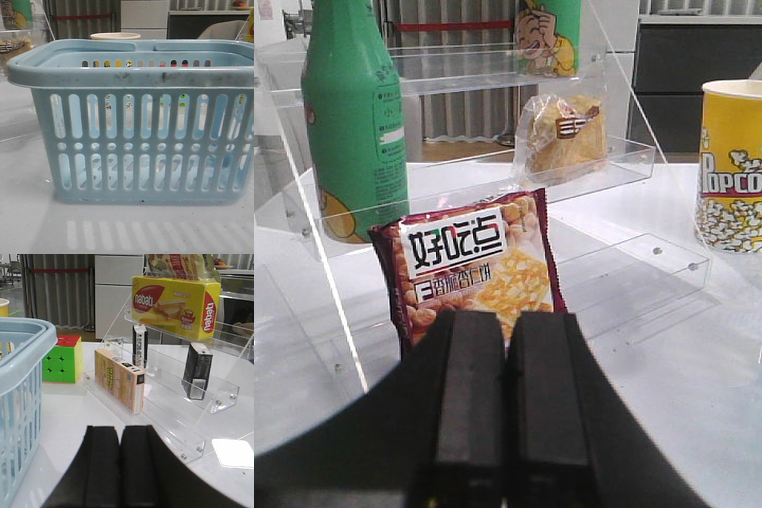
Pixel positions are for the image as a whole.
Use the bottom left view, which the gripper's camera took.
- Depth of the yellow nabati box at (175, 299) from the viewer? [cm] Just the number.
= 45.4
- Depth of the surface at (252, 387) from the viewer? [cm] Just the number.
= 61.5
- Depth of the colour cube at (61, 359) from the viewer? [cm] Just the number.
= 57.4
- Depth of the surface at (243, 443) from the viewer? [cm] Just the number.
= 43.8
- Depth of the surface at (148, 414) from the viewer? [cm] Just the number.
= 49.7
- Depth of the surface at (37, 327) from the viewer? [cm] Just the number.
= 35.0
